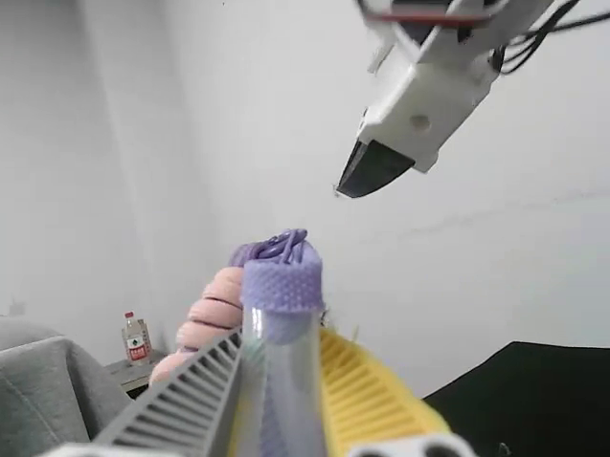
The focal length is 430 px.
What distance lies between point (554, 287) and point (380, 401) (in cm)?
69.7

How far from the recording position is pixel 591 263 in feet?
2.085

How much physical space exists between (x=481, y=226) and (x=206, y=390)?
28.74 inches

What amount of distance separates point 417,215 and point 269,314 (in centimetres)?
76.8

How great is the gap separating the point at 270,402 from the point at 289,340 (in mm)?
14

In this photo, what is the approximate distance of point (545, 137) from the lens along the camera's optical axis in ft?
2.114

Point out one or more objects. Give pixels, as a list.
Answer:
- grey cushion (33, 381)
- little bottle (136, 336)

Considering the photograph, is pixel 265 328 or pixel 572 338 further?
pixel 572 338

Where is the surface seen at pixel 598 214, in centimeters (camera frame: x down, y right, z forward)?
(-1.9, 40.7, 61.5)

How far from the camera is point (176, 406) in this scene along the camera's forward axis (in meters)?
0.089

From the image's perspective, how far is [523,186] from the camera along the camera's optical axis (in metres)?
0.683

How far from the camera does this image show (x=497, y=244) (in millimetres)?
735

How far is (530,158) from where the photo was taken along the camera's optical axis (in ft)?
2.183

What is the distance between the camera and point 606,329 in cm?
63.9

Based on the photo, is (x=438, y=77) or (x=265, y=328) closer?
(x=265, y=328)

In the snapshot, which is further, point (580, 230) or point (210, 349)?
point (580, 230)

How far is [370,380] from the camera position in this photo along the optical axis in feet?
0.325

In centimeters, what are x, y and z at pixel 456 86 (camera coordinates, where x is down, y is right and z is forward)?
(-5.8, 6.2, 17.9)
